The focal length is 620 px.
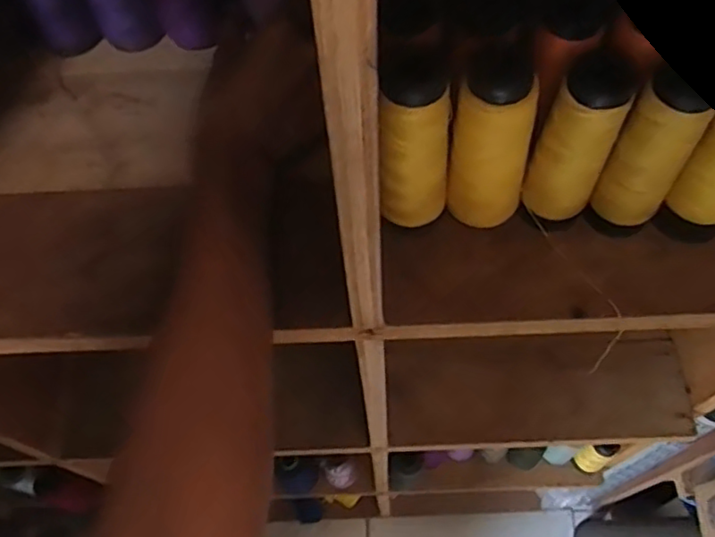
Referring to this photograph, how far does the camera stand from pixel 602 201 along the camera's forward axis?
0.355 metres

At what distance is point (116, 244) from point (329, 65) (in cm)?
25.2

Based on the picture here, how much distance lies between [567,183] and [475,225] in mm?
60

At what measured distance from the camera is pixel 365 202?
0.801 feet

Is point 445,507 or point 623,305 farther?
point 445,507

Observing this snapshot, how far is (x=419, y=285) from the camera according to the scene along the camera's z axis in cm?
36.7

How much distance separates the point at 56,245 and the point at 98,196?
42 millimetres

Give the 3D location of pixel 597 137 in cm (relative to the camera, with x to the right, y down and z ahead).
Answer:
(11.8, -6.4, 30.6)

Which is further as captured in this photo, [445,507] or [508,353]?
[445,507]

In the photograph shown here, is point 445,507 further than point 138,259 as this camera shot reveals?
Yes

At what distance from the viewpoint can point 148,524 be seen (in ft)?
0.757

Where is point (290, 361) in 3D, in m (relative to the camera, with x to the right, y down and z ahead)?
(-0.075, 0.103, 0.689)

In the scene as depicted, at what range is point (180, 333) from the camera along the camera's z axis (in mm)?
289

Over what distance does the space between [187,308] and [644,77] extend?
0.246 m

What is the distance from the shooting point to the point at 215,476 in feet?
0.790

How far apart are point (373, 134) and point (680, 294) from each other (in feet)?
0.798

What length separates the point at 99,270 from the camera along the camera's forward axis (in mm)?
380

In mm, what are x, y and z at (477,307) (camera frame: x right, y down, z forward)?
(70, 23, 361)

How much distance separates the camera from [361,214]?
0.251 meters

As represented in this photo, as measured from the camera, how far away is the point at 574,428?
0.630m

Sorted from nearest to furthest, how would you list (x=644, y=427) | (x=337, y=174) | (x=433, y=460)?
(x=337, y=174) < (x=644, y=427) < (x=433, y=460)

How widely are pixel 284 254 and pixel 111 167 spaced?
0.131m

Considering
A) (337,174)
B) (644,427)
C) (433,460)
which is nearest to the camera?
(337,174)
